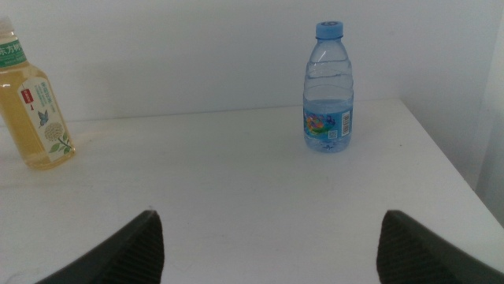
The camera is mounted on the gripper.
Input: Would the blue cap at pixel column 329, row 28 get closer to the centre if the camera's view shifted right? Format: JSON
Output: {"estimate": "yes"}
Input: To set a cup down right next to the blue cap at pixel column 329, row 28, which side of the image should it go on, left or right? Format: JSON
Output: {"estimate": "right"}
